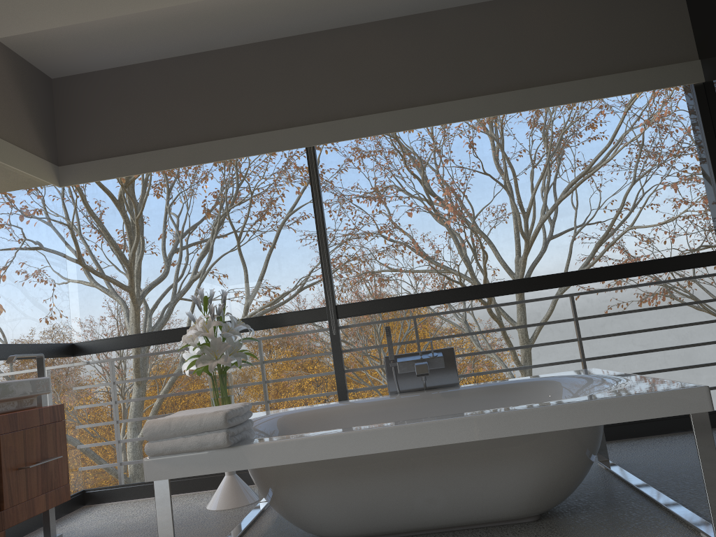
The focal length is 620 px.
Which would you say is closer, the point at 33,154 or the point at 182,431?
the point at 182,431

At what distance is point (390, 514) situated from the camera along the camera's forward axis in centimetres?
242

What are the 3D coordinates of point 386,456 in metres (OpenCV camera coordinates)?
(0.11, 0.73, 2.33)

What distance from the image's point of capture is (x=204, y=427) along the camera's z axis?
7.12 ft

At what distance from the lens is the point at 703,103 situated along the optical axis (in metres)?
4.05

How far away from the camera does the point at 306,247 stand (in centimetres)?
618

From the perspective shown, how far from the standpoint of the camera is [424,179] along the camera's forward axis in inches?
703

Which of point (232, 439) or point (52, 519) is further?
point (52, 519)

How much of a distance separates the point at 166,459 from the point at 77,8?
2502mm

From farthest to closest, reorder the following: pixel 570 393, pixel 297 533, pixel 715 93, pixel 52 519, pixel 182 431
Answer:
pixel 715 93 → pixel 52 519 → pixel 570 393 → pixel 297 533 → pixel 182 431

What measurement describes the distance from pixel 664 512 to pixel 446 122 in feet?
8.76

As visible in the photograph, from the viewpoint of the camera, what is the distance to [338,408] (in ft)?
10.8

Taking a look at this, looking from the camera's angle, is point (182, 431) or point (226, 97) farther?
point (226, 97)

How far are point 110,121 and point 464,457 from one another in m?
3.47

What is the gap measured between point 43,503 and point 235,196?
51.3 ft

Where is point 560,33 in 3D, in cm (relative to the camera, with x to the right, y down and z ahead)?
(137, -155, 418)

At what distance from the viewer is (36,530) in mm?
3591

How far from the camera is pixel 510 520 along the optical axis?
2500mm

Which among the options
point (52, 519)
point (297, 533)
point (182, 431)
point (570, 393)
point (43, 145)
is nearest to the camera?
point (182, 431)

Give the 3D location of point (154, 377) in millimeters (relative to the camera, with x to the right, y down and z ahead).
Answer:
(-2758, 1565, 8390)

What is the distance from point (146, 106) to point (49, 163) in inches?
30.1

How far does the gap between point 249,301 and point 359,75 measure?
12.8 meters

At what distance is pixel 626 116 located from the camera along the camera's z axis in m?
6.29
